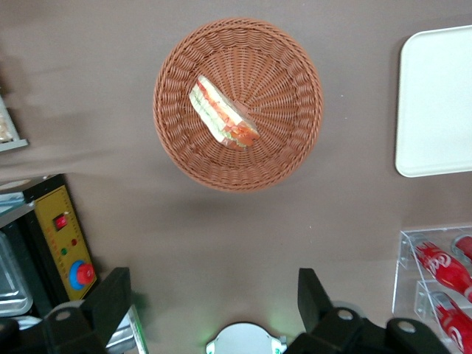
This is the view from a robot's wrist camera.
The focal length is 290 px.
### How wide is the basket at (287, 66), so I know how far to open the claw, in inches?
11.5 inches wide.

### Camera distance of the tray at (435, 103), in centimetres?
I'd estimate 53.5 centimetres.

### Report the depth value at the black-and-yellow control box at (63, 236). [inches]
Looks like 21.9 inches.

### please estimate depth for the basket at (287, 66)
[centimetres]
Close to 50.3 centimetres.

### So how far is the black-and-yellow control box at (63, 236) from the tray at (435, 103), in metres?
My estimate is 0.759 metres.

